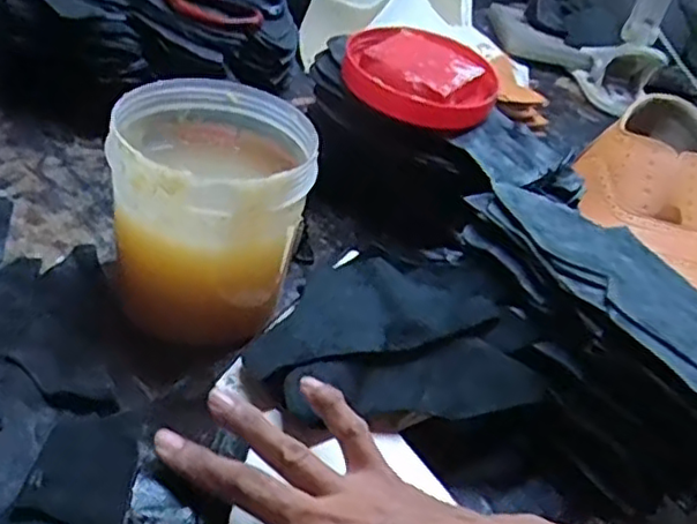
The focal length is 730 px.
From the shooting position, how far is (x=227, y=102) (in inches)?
18.74

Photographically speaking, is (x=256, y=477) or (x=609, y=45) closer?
(x=256, y=477)

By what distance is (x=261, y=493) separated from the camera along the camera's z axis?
32.2 cm

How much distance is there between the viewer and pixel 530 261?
0.434 meters

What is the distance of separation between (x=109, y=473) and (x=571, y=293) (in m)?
0.261

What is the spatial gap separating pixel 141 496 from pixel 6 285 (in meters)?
0.197

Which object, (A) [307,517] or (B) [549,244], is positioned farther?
(B) [549,244]

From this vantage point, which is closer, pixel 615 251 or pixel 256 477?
pixel 256 477

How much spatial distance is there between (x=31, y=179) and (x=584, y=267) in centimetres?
41.1

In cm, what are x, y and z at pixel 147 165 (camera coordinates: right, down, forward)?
(-10.5, -5.0, 38.3)

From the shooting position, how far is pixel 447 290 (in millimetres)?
448

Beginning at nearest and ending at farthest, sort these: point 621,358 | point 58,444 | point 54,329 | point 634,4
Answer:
point 58,444
point 621,358
point 54,329
point 634,4

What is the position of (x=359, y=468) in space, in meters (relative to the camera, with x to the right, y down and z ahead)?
(0.005, 0.100, 0.352)

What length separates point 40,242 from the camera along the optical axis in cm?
50.8

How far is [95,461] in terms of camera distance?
0.347 meters

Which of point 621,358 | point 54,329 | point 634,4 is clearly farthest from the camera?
point 634,4

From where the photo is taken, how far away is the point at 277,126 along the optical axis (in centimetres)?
47.3

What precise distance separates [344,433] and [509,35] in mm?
831

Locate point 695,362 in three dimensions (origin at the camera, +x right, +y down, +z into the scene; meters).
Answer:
(0.180, 0.053, 0.378)

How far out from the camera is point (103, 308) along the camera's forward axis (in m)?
0.468

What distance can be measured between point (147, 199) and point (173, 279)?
75 mm

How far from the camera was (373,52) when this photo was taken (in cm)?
56.1

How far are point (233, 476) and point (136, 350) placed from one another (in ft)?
0.505
